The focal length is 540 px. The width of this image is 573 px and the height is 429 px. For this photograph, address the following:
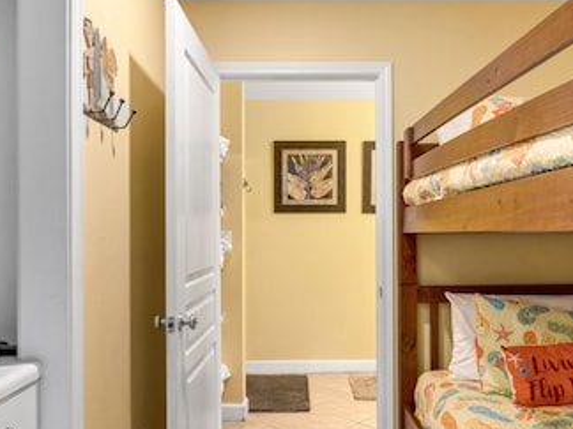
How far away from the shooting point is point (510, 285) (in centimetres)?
267

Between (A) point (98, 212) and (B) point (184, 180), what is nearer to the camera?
(A) point (98, 212)

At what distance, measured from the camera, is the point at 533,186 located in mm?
1206

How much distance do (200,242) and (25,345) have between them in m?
0.93

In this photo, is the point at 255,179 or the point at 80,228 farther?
the point at 255,179

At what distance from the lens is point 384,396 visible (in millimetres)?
2641

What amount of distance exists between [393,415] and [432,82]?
1684 millimetres

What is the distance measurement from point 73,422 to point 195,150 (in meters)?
1.11

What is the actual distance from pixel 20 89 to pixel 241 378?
2510mm

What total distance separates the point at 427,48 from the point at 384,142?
20.5 inches

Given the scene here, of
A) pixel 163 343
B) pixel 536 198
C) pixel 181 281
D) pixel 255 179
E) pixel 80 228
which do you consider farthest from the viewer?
pixel 255 179

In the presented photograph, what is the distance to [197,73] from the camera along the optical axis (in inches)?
85.7

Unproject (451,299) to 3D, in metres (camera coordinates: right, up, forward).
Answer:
(0.79, -0.41, 2.56)

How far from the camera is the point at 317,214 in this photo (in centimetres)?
462

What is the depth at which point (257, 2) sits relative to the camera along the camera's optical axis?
2.75 m

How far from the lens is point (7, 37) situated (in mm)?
1513

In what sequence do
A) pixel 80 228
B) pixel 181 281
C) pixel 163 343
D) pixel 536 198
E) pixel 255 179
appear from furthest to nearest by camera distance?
1. pixel 255 179
2. pixel 163 343
3. pixel 181 281
4. pixel 80 228
5. pixel 536 198

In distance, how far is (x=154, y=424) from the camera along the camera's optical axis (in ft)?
7.29

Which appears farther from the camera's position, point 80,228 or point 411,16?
point 411,16

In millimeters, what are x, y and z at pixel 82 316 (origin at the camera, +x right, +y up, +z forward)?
(-543, -275, 1421)

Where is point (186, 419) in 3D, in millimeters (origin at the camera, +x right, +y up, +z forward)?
(-363, -746, 1914)

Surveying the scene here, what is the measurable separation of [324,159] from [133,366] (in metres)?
3.00

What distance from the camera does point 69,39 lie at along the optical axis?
138 centimetres
